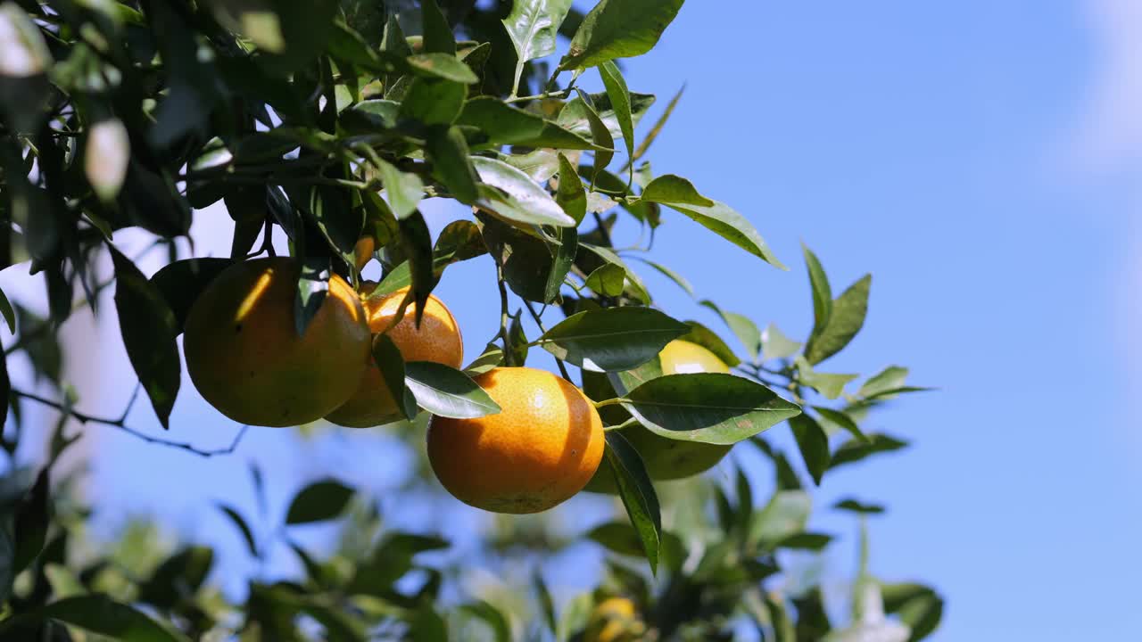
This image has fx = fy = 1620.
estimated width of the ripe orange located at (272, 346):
74 mm
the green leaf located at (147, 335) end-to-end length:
76 mm
